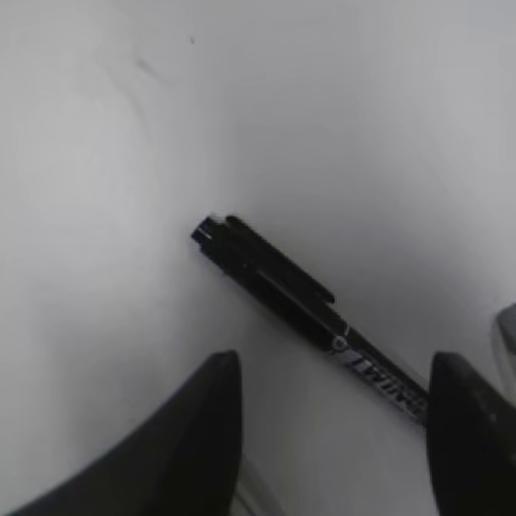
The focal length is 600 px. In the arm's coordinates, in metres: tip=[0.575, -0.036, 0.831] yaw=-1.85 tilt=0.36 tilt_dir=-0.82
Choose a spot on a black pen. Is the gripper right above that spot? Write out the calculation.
Black pen: at (241, 252)
Going straight down, the gripper lands at: (296, 335)
Error right in the image ≈ -0.016 m
Error up in the image ≈ 0.024 m
Image right, in the arm's axes = (cos(yaw), sin(yaw)) = (cos(-1.85), sin(-1.85)) = (-0.276, -0.961)
Image up, in the arm's axes = (-sin(yaw), cos(yaw)) = (0.961, -0.276)
Move = error right · image right + error up · image up = -0.016 · (-0.276, -0.961) + 0.024 · (0.961, -0.276) = (0.027, 0.009) m
New position = tip + move = (0.575, -0.036) + (0.027, 0.009) = (0.602, -0.027) m
Length of the move = √(0.027² + 0.009²) = 0.028 m
Lined up (within 0.02 m)? 0.028 ≥ 0.02, so no
